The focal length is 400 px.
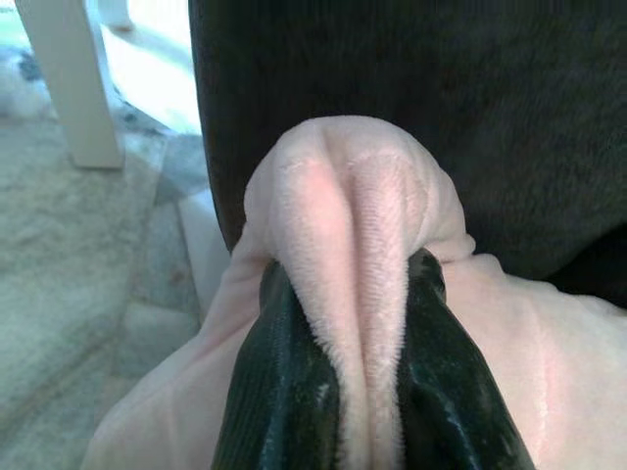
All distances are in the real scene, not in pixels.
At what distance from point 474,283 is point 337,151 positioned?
0.07 m

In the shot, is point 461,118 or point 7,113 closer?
point 461,118

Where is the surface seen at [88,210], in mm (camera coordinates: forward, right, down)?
(449, -259, -25)

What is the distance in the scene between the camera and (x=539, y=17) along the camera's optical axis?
105 millimetres

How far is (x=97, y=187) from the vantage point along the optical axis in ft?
1.53

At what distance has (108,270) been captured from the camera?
419 millimetres

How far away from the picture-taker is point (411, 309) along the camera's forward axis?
6.2 centimetres

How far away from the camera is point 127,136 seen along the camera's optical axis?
52.6cm

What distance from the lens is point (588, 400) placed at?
0.338ft

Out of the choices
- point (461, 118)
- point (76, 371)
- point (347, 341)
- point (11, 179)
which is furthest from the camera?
point (11, 179)

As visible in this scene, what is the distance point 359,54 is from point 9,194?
0.47 meters

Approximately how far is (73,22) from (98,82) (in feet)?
0.20

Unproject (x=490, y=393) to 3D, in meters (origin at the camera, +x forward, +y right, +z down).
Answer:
(0.056, 0.025, 0.023)

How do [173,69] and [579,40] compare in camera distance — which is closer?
[579,40]

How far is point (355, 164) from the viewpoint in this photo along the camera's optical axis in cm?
6.7

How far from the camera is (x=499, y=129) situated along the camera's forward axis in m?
0.14

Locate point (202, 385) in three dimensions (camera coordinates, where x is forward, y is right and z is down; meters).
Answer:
(0.101, -0.029, 0.039)

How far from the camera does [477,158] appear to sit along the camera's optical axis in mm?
143

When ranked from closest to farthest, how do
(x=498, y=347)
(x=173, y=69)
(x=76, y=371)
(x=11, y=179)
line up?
(x=498, y=347), (x=76, y=371), (x=11, y=179), (x=173, y=69)

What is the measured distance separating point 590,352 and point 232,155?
14.1 cm

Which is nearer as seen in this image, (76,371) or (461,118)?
(461,118)

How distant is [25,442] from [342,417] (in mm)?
392

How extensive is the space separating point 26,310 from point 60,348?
52 mm
